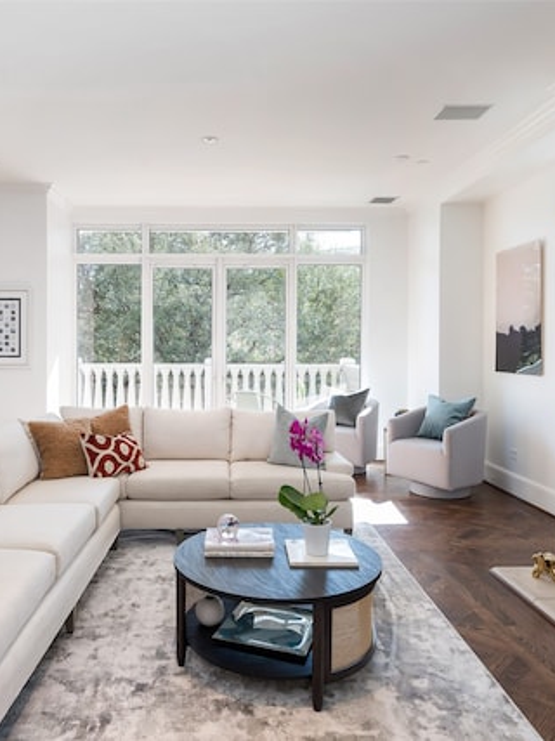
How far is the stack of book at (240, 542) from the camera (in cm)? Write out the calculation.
Edge pixels: (203, 542), (275, 542)
Physical span ~ 31.2 cm
Span in pixels = 275 - 203 = 72 px
Focal length ~ 580 px
Depth = focal length * physical span / span in pixels = 580 * 31.2 / 72 = 251.3 cm
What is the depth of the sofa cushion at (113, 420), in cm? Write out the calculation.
Edge pixels: (88, 420), (130, 420)
Physical span ~ 28.9 cm
Span in pixels = 130 - 88 = 42 px
Depth = focal length * physical span / span in pixels = 580 * 28.9 / 42 = 399.1 cm
